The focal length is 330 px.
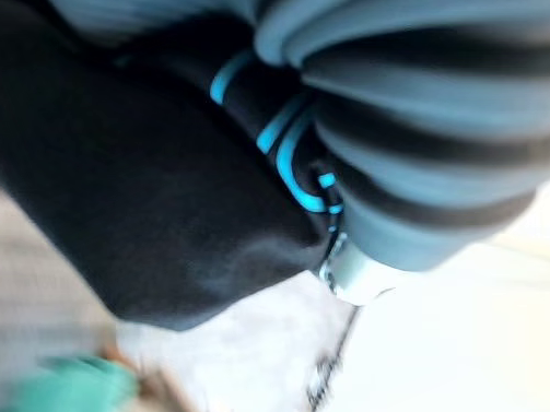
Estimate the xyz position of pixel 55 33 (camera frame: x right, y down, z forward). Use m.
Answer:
(-0.059, -0.046, 0.086)

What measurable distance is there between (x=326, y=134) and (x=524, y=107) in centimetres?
3.0

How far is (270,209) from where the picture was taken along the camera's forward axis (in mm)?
80

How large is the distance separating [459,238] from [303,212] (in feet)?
0.11

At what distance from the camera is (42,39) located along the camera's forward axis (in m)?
0.08

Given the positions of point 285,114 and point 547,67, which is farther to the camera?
point 285,114

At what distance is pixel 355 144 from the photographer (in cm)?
6.1

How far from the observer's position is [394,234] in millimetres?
73

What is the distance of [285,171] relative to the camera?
0.08 metres

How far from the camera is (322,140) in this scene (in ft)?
0.24

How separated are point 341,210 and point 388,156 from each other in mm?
25

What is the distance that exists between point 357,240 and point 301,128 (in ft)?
0.10

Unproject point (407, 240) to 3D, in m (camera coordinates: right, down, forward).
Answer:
(0.028, 0.008, 0.073)

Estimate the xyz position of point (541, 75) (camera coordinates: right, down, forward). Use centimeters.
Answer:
(3.5, -1.7, 4.6)

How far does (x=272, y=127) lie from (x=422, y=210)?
3.6cm

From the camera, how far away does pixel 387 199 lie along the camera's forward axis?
6.8 cm

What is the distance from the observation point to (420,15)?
47 millimetres

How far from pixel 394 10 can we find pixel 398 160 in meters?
0.02

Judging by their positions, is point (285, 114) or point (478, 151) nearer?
point (478, 151)

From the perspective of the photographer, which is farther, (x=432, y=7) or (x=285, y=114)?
(x=285, y=114)

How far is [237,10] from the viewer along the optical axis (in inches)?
2.80
